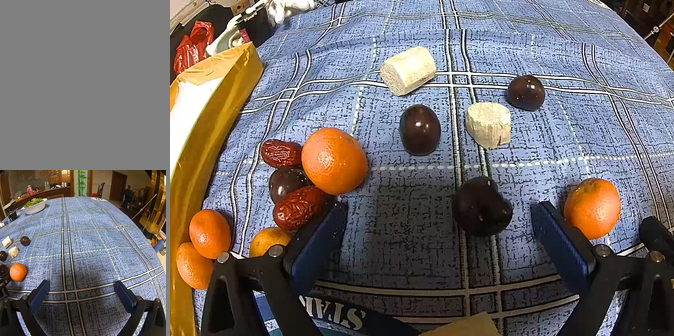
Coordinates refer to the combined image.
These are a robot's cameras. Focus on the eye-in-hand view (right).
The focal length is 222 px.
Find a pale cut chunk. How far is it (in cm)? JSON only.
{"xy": [488, 125], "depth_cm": 12.4}
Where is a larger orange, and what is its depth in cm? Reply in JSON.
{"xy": [333, 160], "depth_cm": 9.4}
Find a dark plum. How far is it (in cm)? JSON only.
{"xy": [481, 206], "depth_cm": 9.2}
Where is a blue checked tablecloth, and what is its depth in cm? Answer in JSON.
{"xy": [566, 47], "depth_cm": 19.7}
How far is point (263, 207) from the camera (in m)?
0.102
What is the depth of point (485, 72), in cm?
17.6
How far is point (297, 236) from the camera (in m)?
0.068
